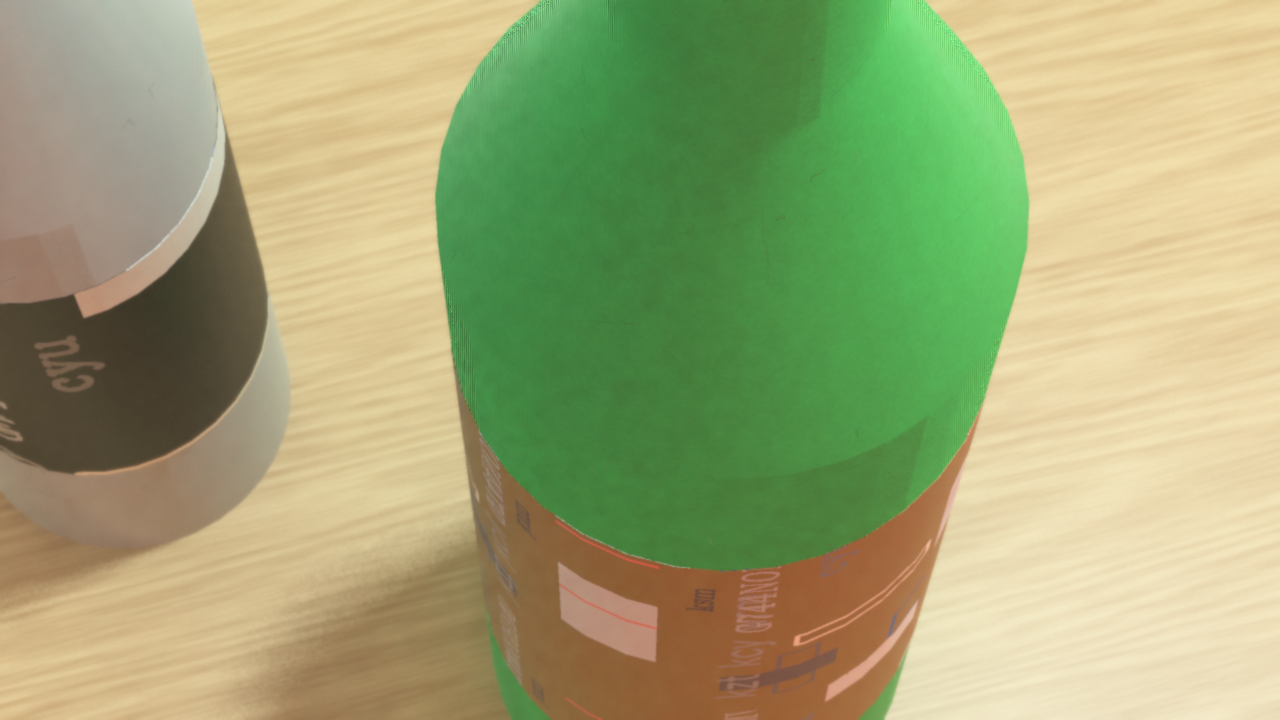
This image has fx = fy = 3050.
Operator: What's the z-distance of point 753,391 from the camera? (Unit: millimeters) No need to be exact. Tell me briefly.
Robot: 365 mm, roughly.
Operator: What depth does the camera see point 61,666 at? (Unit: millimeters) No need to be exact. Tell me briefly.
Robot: Roughly 558 mm.
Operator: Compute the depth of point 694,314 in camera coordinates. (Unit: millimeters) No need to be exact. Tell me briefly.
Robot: Depth: 356 mm.
